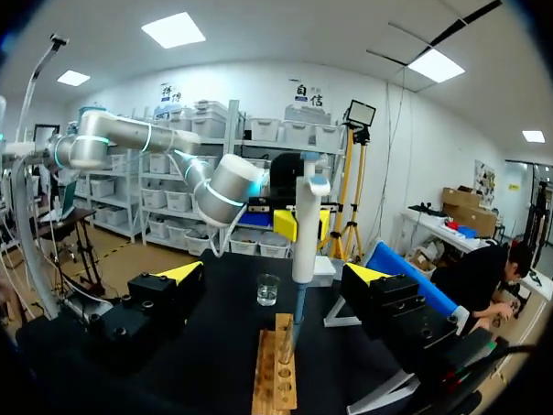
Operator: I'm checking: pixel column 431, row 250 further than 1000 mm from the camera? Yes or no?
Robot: yes
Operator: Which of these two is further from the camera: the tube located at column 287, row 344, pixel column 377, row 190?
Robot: Pixel column 377, row 190, by depth.
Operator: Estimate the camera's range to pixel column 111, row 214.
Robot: Pixel column 111, row 214 sits about 212.4 cm away.
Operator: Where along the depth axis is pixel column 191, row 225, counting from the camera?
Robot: 224.0 cm from the camera.
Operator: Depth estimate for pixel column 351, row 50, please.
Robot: Roughly 157.9 cm.
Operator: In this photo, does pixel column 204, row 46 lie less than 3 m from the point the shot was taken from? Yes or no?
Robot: yes
